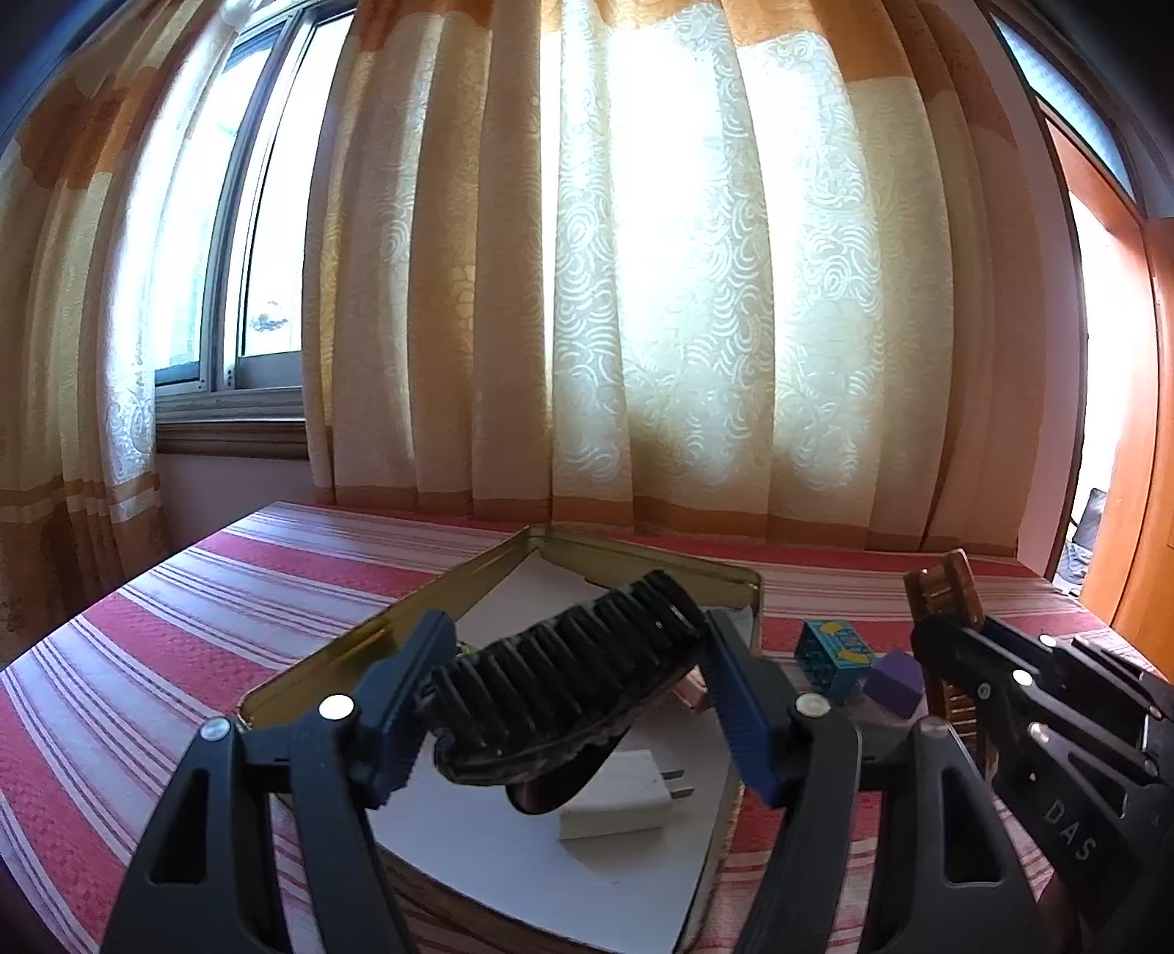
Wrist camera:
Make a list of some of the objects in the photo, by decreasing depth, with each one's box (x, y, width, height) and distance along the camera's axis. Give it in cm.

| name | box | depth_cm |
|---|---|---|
| beige curtain | [303, 0, 690, 549] | 41.2 |
| teal box | [795, 620, 81, 82] | 24.0 |
| shallow gold box | [238, 527, 524, 427] | 19.5 |
| purple block | [863, 651, 61, 67] | 18.9 |
| white power adapter | [558, 749, 135, 91] | 15.3 |

